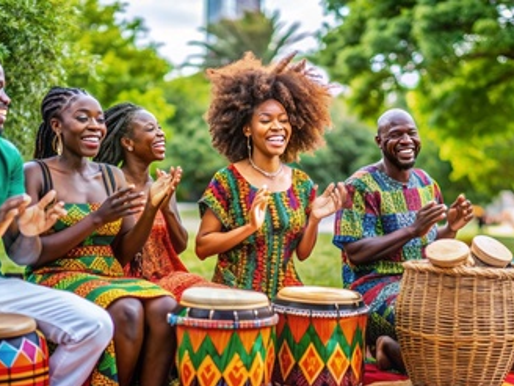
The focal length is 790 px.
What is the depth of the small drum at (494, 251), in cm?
448.4
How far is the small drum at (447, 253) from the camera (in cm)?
428.9
